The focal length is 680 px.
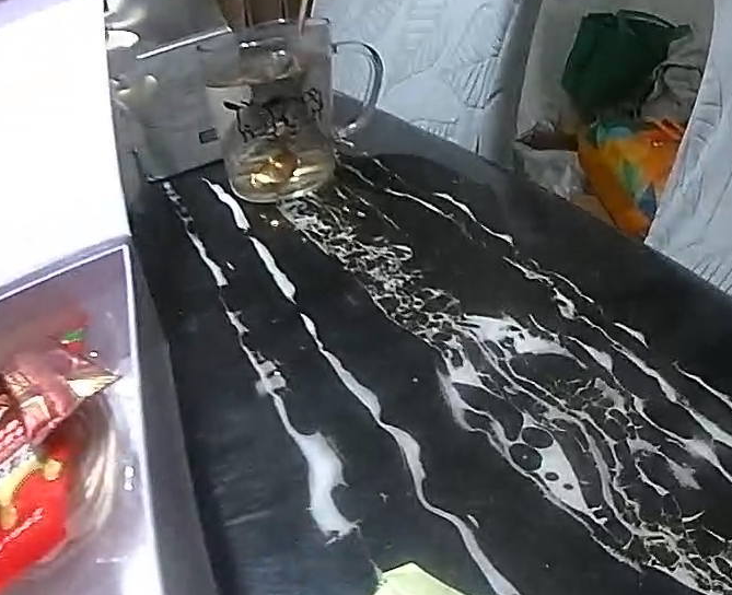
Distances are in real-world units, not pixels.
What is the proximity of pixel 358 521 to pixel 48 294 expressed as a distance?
6.92 inches

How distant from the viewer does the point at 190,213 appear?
44.7 centimetres

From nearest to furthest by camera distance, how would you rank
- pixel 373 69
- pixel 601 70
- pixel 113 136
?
pixel 113 136
pixel 373 69
pixel 601 70

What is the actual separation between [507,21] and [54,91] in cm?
41.6

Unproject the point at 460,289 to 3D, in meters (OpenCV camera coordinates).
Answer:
(0.044, -0.004, 0.317)

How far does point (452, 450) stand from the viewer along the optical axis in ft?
0.756

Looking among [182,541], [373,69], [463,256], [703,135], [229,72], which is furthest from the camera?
[373,69]

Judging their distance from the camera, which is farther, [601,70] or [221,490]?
[601,70]

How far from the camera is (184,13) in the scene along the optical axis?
0.462 meters

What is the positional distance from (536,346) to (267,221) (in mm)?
205

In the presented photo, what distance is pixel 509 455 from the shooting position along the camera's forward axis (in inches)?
8.80

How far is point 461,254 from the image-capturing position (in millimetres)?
345

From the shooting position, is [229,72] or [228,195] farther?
[228,195]

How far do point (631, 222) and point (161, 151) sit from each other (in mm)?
1112

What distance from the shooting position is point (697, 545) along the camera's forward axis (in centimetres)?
17.8

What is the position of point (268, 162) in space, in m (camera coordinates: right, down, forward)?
(-0.064, -0.086, 0.421)

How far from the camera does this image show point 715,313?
276 millimetres

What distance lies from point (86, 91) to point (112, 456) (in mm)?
196

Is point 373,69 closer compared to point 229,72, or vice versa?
point 229,72

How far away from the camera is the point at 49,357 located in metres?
0.243

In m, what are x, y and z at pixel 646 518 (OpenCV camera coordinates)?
(0.088, 0.069, 0.190)

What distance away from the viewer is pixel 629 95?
1.888 meters

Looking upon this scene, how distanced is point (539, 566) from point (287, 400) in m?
0.124
